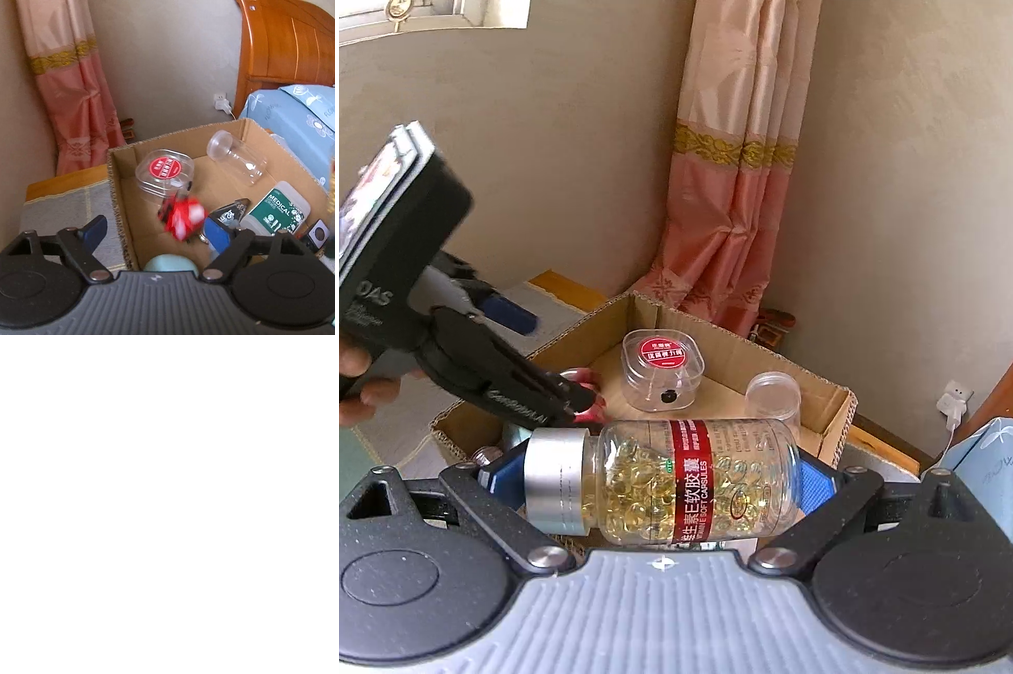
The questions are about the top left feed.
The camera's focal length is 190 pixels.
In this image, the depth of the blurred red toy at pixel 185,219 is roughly 20.1 cm.
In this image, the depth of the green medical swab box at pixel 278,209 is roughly 19.5 cm.
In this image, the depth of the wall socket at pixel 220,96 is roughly 104.3 cm.
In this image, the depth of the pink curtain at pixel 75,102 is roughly 54.3 cm.
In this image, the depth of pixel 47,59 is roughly 39.4 cm.
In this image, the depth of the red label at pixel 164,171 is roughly 25.2 cm.
